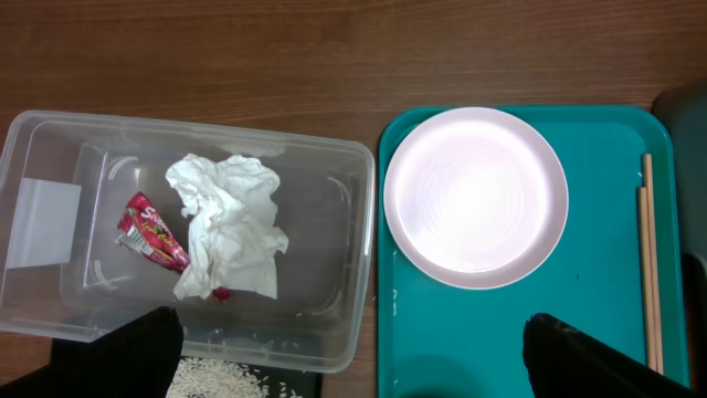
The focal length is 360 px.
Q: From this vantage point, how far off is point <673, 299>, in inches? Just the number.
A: 14.1
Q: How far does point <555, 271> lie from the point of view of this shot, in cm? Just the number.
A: 37.5
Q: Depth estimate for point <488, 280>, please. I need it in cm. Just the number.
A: 36.9
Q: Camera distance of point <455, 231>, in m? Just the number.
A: 0.381
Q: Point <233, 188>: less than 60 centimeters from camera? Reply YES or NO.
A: YES.
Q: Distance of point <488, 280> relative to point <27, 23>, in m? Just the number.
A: 0.612
